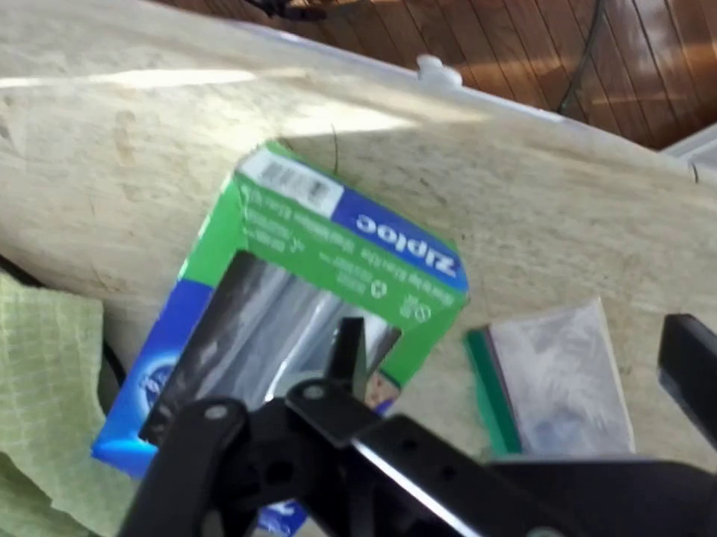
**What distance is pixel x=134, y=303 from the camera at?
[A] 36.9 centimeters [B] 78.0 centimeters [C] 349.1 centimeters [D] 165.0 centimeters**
A

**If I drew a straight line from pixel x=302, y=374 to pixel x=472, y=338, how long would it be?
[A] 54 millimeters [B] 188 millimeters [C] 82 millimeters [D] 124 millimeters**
D

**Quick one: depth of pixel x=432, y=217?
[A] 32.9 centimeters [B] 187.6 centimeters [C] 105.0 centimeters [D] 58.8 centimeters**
A

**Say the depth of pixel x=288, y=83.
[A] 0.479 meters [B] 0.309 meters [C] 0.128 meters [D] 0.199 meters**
B

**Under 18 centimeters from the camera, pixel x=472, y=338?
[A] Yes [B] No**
B

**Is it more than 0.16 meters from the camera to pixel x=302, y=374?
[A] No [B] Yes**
B

